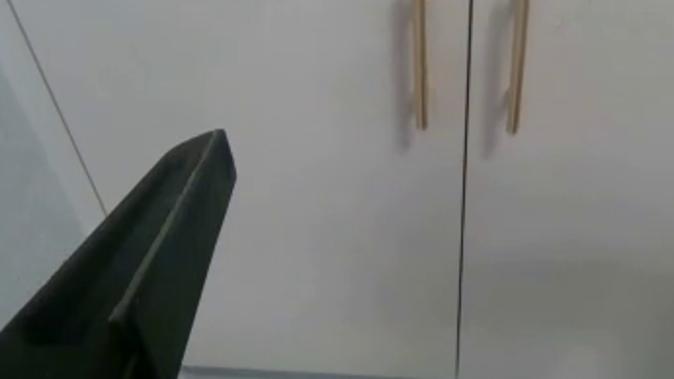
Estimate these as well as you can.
- Relative to the surface at x=600, y=129, how far back does the surface at x=460, y=233 sit? No need to be exact.
- 12 centimetres
- Tell me the distance between the camera and the cabinet doors at x=465, y=208. No need to be exact.
- 65 centimetres
- what is distance of the surface at x=368, y=45 to the camera
No need to be exact.
- 54 centimetres
